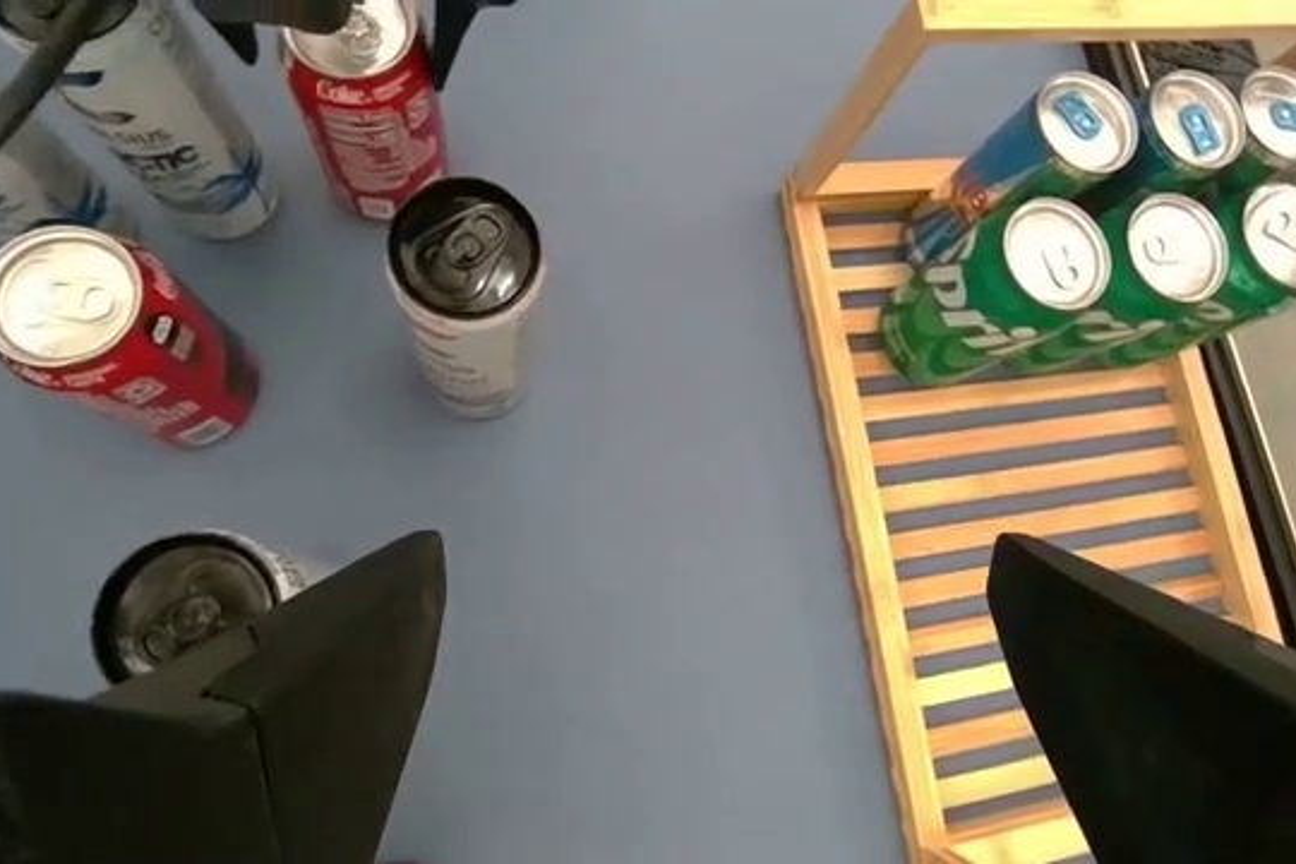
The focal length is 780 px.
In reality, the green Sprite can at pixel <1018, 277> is 2.3 inches wide.
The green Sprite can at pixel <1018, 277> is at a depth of 13.6 inches.
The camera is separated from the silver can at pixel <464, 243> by 10.9 inches.
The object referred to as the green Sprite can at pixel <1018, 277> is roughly 4.8 inches long.
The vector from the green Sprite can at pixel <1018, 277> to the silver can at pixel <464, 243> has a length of 9.5 inches.
